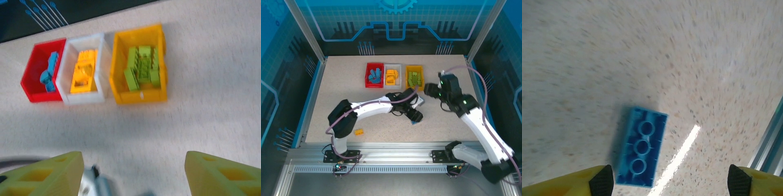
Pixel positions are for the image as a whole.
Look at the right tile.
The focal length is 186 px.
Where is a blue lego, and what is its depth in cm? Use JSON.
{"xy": [640, 147], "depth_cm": 15.6}
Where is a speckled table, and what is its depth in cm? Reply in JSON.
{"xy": [706, 56], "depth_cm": 20.5}
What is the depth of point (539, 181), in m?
0.147
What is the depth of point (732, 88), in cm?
21.6
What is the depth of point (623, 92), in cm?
17.3
